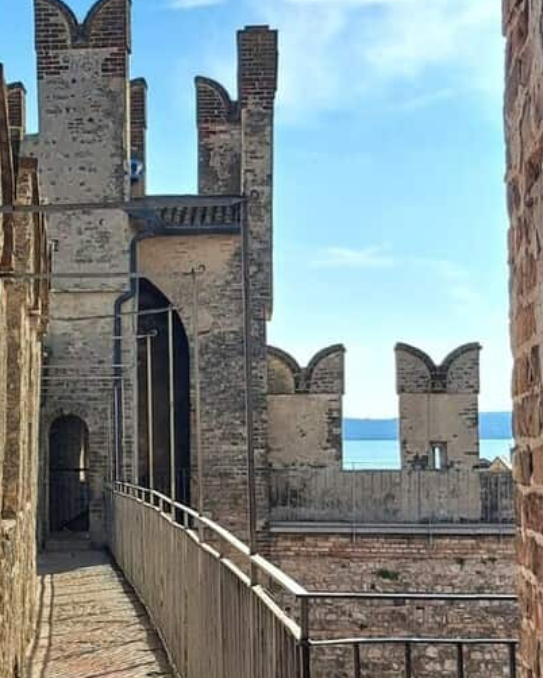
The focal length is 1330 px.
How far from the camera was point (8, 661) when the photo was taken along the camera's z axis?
855cm

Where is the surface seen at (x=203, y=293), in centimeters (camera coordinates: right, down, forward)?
(-119, -79, 2303)

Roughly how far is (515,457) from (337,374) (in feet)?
59.6

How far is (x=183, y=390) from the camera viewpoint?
81.1ft

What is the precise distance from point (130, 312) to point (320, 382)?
3307mm

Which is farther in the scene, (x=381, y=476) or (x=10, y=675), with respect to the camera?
(x=381, y=476)

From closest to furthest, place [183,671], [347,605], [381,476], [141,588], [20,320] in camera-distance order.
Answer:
[183,671]
[20,320]
[141,588]
[347,605]
[381,476]

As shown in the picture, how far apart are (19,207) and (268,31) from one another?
1672 cm

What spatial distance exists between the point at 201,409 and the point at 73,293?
113 inches

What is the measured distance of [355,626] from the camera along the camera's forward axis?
14531mm

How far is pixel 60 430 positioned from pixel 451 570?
313 inches

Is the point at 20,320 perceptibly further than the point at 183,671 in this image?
Yes

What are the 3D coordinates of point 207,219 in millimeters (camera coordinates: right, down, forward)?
(-1105, -2045, 22715)

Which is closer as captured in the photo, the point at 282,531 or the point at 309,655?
the point at 309,655

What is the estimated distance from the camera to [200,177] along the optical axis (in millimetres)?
22769

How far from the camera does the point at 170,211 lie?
2265 centimetres

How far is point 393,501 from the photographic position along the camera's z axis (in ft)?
66.7

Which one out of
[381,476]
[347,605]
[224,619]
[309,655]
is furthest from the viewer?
[381,476]

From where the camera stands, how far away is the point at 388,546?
18.5 metres

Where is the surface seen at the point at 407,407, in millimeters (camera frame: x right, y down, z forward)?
(2061, 1043, 20768)

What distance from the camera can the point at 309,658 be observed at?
419cm

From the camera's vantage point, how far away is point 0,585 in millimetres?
8133

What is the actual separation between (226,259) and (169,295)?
1159mm
